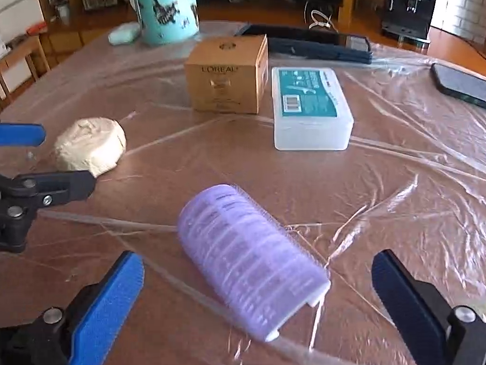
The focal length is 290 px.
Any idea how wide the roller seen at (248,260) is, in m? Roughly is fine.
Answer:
0.04 m
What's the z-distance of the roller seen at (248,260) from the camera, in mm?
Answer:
114 mm
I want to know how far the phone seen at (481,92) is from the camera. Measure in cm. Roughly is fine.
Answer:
26 cm
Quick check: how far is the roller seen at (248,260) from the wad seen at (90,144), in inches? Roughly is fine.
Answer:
6 in
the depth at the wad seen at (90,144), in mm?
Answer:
176 mm
